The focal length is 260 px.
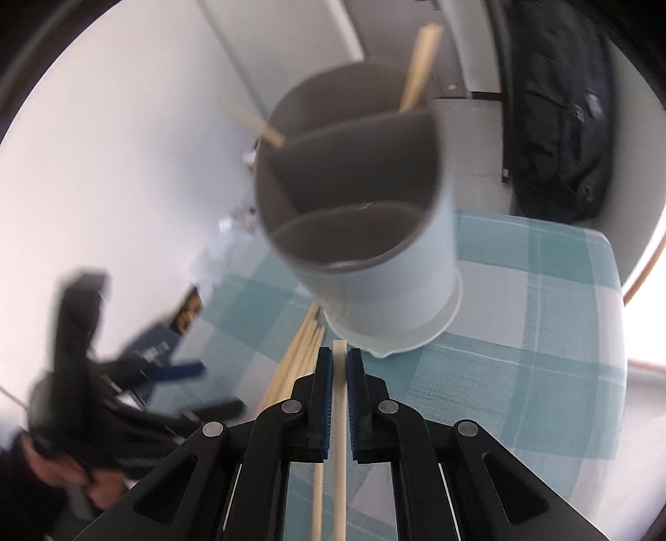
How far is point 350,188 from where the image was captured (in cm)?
14.3

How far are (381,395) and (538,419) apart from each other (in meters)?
0.127

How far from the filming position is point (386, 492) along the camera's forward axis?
12.1cm

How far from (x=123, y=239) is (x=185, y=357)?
80.2cm

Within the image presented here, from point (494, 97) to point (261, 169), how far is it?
239.4 cm

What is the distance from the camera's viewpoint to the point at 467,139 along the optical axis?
1107 mm

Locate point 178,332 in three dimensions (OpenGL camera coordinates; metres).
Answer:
(-0.596, -0.162, -0.798)

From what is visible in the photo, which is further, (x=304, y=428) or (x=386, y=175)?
(x=386, y=175)

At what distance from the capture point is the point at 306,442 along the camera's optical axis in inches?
2.47

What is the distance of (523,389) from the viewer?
129 millimetres

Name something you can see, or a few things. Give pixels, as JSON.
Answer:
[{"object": "black backpack", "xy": [558, 137]}]

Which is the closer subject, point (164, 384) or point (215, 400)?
point (215, 400)

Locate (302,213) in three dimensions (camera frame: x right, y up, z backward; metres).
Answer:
(-0.025, 0.049, -0.164)

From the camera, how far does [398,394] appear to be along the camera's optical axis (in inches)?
6.30

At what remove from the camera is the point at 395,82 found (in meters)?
0.101

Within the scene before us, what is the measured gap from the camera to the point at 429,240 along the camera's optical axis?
10.0cm

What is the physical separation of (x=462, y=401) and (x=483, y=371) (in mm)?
25

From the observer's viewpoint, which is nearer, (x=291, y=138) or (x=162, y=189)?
(x=291, y=138)
